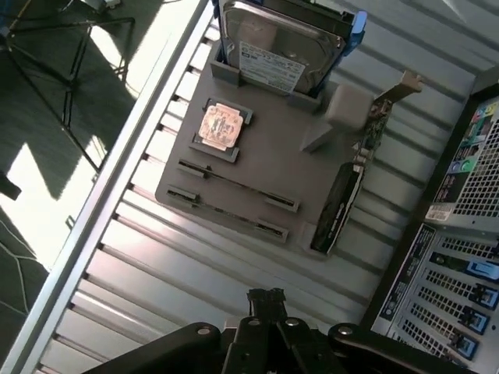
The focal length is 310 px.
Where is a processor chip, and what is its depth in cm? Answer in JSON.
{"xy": [219, 132], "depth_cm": 35.0}
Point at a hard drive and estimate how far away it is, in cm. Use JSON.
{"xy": [284, 44], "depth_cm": 24.8}
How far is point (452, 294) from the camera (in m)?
0.292
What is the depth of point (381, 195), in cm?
37.5
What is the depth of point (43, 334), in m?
0.363
